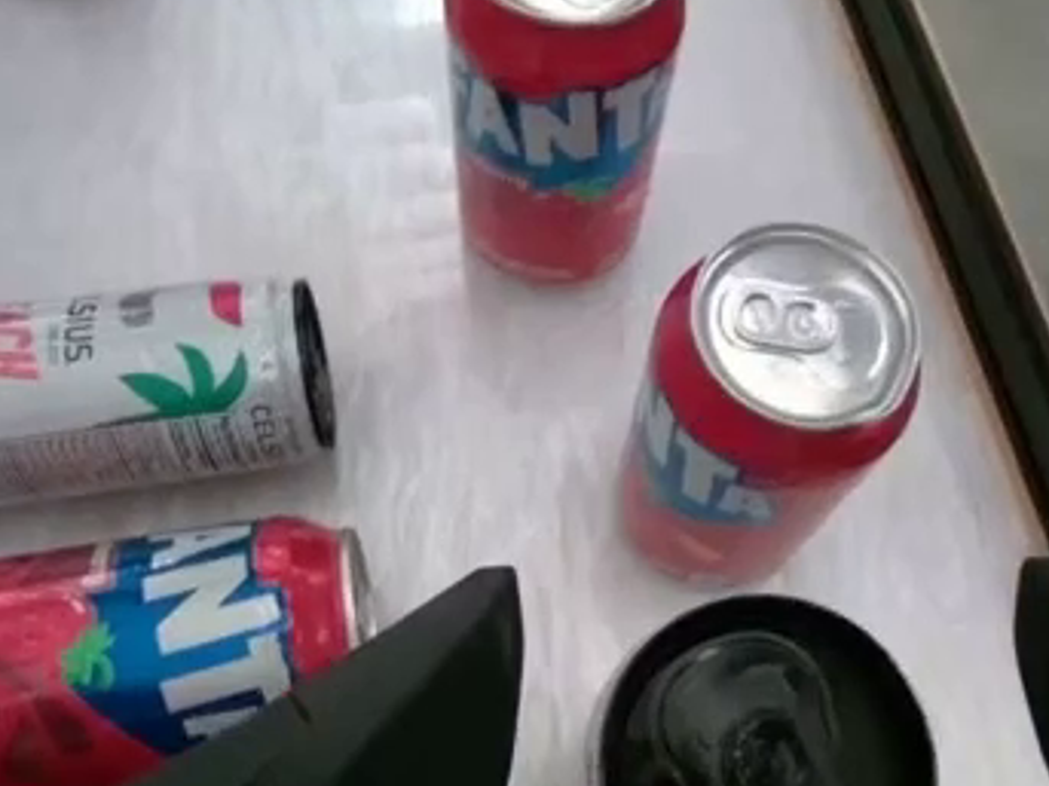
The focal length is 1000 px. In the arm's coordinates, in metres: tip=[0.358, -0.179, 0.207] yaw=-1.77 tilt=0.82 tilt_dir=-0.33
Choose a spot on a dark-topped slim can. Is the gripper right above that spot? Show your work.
Dark-topped slim can: at (766, 760)
Where the gripper would land: (683, 731)
Offset right in the picture ≈ 0.013 m
Offset up in the picture ≈ -0.004 m
Picture right, in the arm's axes = (cos(yaw), sin(yaw)) = (cos(-1.77), sin(-1.77)) = (-0.198, -0.980)
Picture up, in the arm's axes = (-sin(yaw), cos(yaw)) = (0.980, -0.198)
Move = offset right × picture right + offset up × picture up = 0.013 × (-0.198, -0.980) + (-0.004) × (0.980, -0.198) = (-0.006, -0.012) m
New position = tip + move = (0.358, -0.179) + (-0.006, -0.012) = (0.352, -0.191) m
Length of the move = √((-0.006)² + (-0.012)²) = 0.013 m
Lined up (within 0.02 m)? 0.013 < 0.02, so yes
